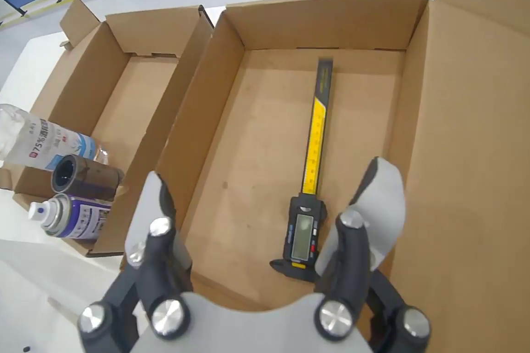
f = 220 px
Query: how wide would u say the spray can at (63, 216) is
Result: 4.2 cm
Query: What's the distance to the spray can at (63, 216) from the camera position?
Result: 20.2 cm
Query: the depth at the black cylinder?
Result: 25.6 cm
